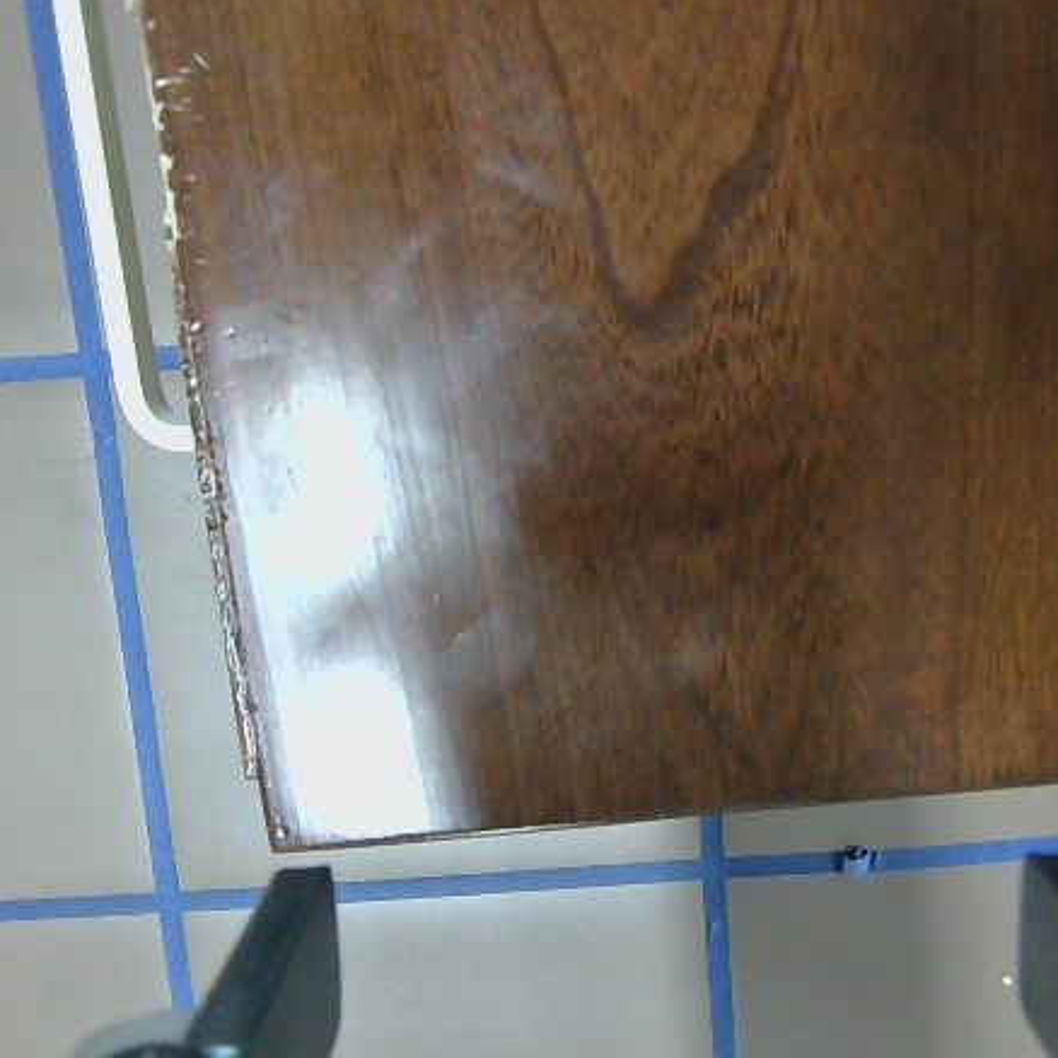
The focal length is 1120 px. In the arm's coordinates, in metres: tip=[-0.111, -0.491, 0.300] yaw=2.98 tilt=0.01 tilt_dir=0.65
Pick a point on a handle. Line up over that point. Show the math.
Handle: at (97, 163)
Going straight down, the gripper lands at: (644, 683)
Gap right in the picture ≈ -0.138 m
Gap up in the picture ≈ 0.127 m
Picture right, in the arm's axes = (cos(yaw), sin(yaw)) = (cos(2.98), sin(2.98)) = (-0.987, 0.161)
Picture up, in the arm's axes = (-sin(yaw), cos(yaw)) = (-0.161, -0.987)
Move = gap right * picture right + gap up * picture up = -0.138 * (-0.987, 0.161) + 0.127 * (-0.161, -0.987) = (0.116, -0.148) m
New position = tip + move = (-0.111, -0.491) + (0.116, -0.148) = (0.005, -0.639) m
Distance to move = sqrt(0.116^2 + (-0.148)^2) = 0.188 m
Lined up already (within 0.02 m)? 0.188 >= 0.02, so no
